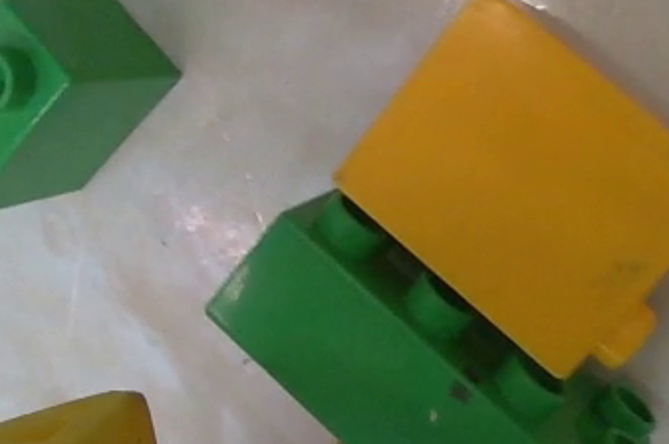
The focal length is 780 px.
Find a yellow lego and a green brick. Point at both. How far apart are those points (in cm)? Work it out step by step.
Yellow lego: pixel (527, 179), depth ≈ 9.4 cm
Green brick: pixel (50, 74), depth ≈ 11.2 cm
Difference in the image plane ≈ 6.8 cm
Depth difference = 11.2 - 9.4 = 1.8 cm
Straight-line distance = √(difference in the image plane² + depth difference²) = √(6.8² + 1.8²) = 7.0 cm
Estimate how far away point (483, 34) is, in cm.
9.4
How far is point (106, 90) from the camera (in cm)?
12.1
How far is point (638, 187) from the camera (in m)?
0.091
